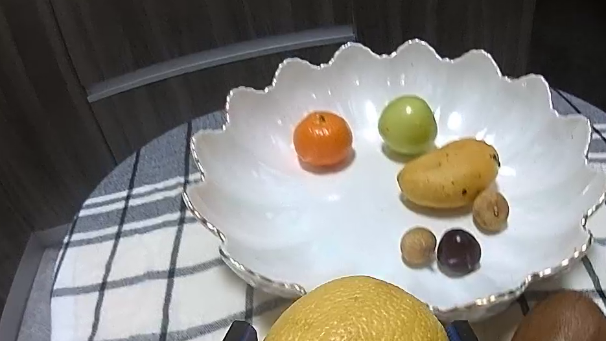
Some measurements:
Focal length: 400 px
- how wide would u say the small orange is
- 4.7 centimeters.
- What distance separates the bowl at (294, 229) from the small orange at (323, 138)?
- 7.6 centimeters.
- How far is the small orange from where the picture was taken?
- 30.5 centimeters.
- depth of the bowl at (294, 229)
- 28.5 centimeters.
